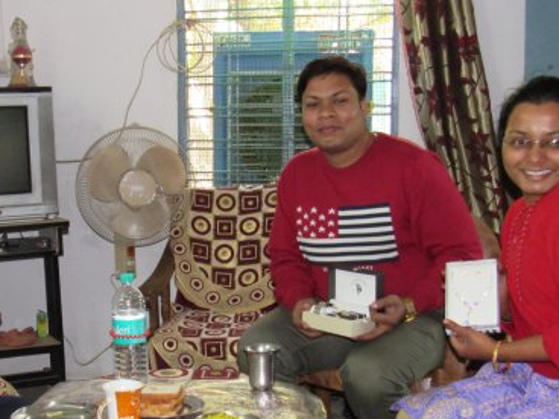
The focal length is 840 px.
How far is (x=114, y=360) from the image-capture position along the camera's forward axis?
15.6 ft

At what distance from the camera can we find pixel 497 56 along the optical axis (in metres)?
4.65

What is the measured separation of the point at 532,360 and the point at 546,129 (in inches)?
23.9

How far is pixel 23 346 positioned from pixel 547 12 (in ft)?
10.4

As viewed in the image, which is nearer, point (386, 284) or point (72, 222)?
point (386, 284)

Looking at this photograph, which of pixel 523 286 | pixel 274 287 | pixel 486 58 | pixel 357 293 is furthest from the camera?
pixel 486 58

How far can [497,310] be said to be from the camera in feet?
7.89

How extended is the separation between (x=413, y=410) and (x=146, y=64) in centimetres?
284

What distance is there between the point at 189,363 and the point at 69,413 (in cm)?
136

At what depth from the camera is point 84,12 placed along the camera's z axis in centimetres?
466

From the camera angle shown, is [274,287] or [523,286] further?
[274,287]

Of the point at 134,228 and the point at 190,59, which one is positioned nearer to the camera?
the point at 134,228

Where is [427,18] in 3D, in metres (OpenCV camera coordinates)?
(0.75, -0.97, 4.48)

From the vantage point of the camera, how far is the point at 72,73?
468 centimetres

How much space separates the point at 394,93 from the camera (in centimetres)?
469

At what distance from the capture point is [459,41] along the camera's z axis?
14.5 feet

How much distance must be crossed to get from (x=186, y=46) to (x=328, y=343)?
213 cm

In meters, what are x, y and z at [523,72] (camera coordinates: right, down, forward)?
(1.26, -0.72, 4.63)

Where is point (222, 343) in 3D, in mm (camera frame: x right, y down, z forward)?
(-242, 569, 3525)

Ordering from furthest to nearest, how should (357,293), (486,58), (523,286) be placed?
(486,58) > (357,293) > (523,286)

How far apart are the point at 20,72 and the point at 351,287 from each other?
2309 millimetres

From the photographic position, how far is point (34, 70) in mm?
4672

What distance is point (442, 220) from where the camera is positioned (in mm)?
3225
